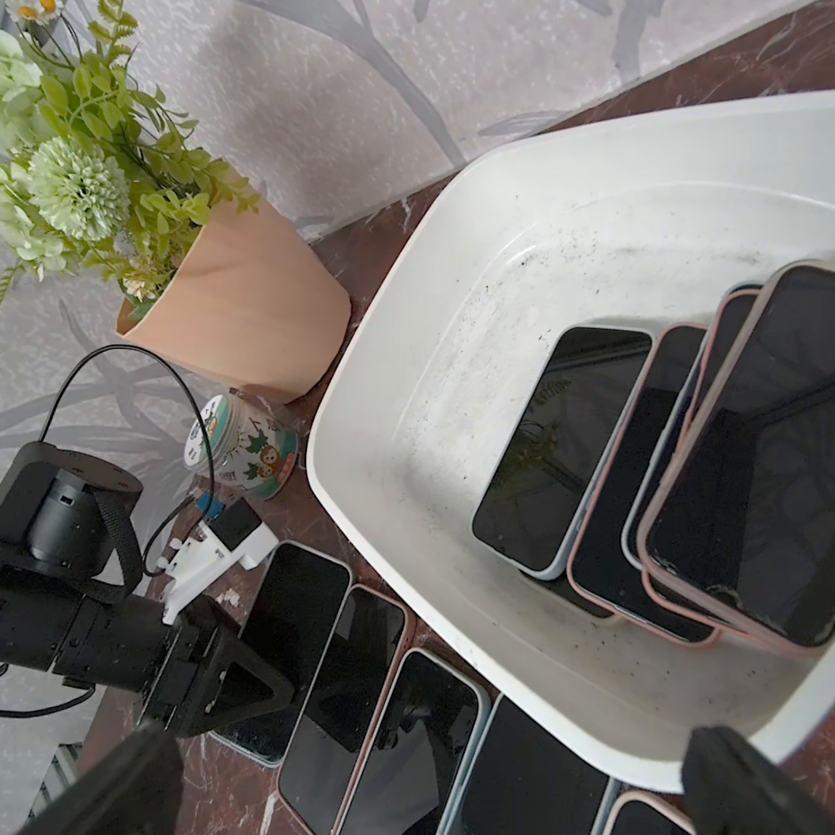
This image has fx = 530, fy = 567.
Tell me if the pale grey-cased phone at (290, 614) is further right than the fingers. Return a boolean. false
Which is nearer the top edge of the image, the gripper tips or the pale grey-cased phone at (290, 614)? the pale grey-cased phone at (290, 614)
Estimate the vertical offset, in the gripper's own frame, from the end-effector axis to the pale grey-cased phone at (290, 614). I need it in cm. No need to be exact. 25 cm down
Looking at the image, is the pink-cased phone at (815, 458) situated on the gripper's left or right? right
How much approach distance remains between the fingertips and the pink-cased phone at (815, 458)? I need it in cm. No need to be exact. 14 cm
